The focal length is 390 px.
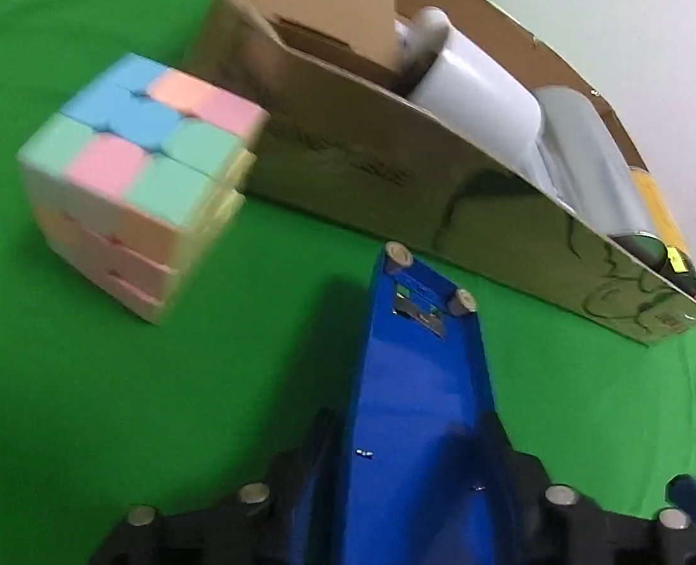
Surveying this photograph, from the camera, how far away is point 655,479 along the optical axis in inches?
8.75

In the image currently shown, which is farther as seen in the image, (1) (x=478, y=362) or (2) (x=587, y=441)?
(2) (x=587, y=441)

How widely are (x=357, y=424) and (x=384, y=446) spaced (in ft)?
0.03

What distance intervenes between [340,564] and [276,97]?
131 mm

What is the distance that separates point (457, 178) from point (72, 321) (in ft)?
0.49

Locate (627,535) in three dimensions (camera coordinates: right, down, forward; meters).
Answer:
(0.057, 0.053, 0.053)

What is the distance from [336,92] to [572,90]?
0.778 ft

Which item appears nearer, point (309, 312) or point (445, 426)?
point (445, 426)

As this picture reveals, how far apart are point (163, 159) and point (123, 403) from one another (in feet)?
0.25

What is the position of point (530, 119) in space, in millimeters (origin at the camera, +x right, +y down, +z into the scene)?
(70, -67, 133)

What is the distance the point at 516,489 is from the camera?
0.239 ft

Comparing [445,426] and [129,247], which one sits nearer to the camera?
[129,247]

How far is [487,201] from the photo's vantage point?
152 mm

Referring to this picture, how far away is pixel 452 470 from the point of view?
0.10 metres

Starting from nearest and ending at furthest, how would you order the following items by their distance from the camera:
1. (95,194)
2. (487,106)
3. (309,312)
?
(95,194) → (487,106) → (309,312)

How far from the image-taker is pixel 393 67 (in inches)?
5.51

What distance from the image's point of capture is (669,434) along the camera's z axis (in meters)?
0.26

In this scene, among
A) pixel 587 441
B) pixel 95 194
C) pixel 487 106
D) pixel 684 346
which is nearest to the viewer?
pixel 95 194

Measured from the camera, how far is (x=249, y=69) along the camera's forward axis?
0.360ft

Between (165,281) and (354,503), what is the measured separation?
75mm

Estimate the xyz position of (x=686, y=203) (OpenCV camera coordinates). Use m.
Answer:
(1.431, -0.391, 1.187)

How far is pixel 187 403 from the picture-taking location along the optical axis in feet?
0.38

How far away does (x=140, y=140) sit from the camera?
8.7 centimetres
